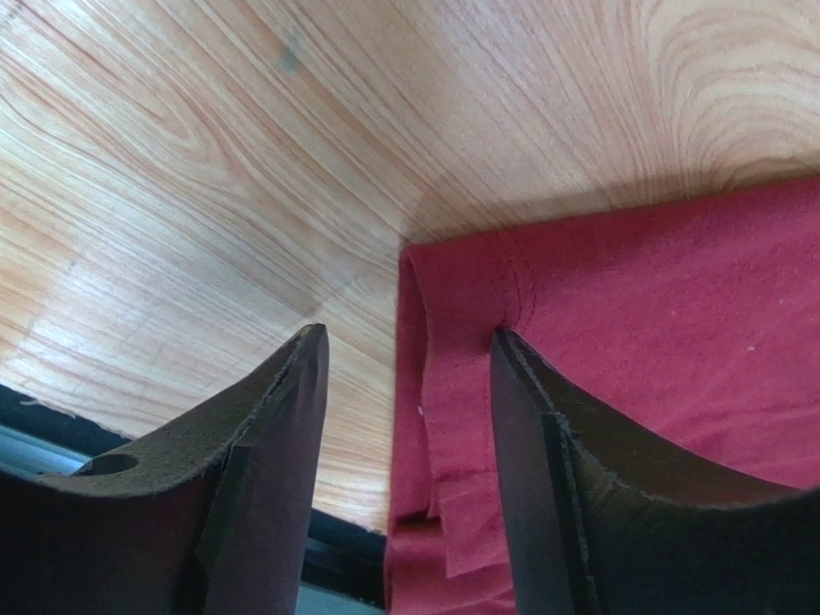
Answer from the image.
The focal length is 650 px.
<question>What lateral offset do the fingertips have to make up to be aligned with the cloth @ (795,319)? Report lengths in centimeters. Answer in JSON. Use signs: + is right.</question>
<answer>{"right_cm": 11}</answer>
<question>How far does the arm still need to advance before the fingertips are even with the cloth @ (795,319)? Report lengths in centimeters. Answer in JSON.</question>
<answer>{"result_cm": 3}</answer>
